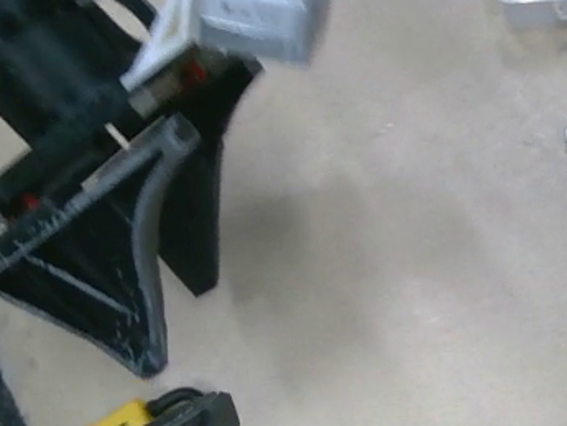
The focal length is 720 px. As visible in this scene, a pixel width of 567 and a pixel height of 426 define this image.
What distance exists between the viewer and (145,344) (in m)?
0.315

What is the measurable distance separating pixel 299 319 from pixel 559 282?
0.140 meters

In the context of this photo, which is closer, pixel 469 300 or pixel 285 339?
pixel 469 300

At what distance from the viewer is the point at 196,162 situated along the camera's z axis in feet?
1.182

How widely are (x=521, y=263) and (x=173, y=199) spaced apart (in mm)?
178

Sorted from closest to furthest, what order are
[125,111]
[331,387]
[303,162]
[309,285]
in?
[125,111] → [331,387] → [309,285] → [303,162]

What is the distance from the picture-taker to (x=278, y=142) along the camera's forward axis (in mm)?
434

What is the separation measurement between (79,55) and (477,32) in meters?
0.227

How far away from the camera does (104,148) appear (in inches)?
11.12

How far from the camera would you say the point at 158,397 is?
40.6cm

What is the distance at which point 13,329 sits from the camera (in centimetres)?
45.5

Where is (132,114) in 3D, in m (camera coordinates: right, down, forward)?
(-0.051, -0.034, 0.272)

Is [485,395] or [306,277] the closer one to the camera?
[485,395]

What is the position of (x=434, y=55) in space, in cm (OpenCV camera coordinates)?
(8.9, -9.3, 41.6)

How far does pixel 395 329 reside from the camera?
0.369 metres

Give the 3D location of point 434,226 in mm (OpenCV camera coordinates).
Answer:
(82, 7, 380)

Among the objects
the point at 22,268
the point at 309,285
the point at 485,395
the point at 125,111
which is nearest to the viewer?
the point at 125,111

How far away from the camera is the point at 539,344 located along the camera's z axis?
1.109 ft

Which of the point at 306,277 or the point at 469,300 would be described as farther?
the point at 306,277

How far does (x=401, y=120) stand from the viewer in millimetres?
410

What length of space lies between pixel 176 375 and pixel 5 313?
12.1cm

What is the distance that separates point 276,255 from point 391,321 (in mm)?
78

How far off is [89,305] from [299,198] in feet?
0.476
